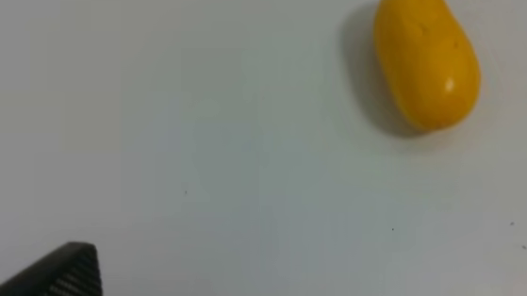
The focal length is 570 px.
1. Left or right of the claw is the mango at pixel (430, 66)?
right
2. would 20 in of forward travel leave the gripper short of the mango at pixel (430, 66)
no
